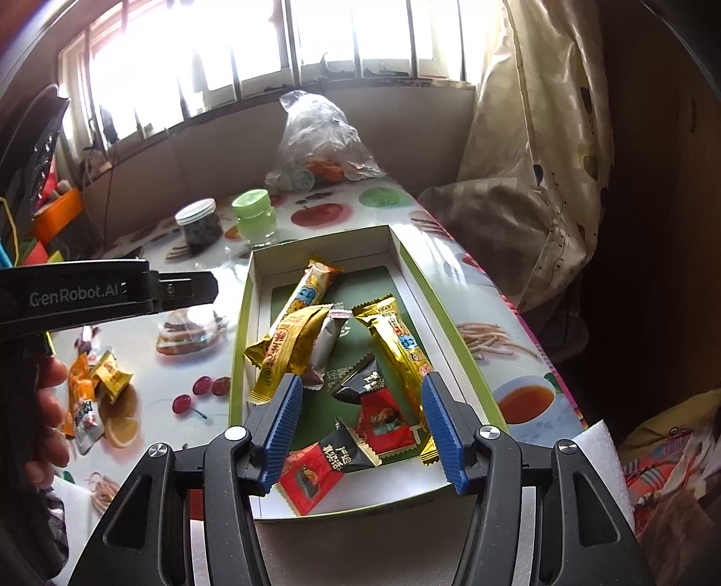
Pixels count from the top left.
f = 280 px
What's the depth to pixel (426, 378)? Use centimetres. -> 11.0 centimetres.
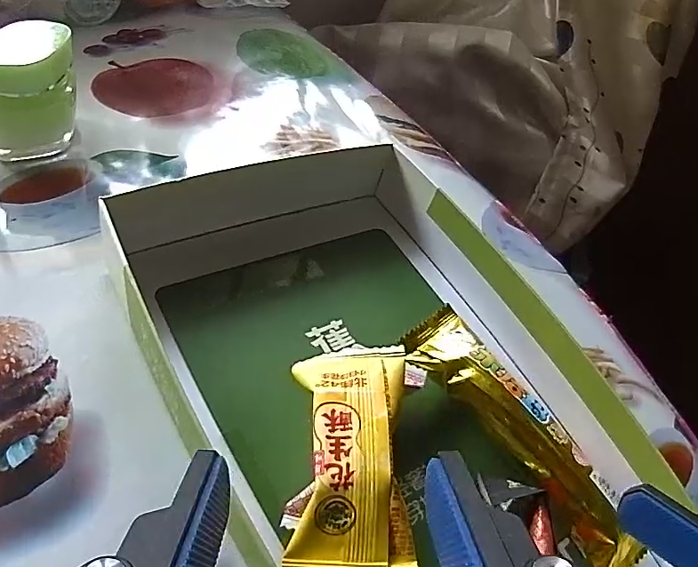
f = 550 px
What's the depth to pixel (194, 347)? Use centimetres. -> 20.3 centimetres.
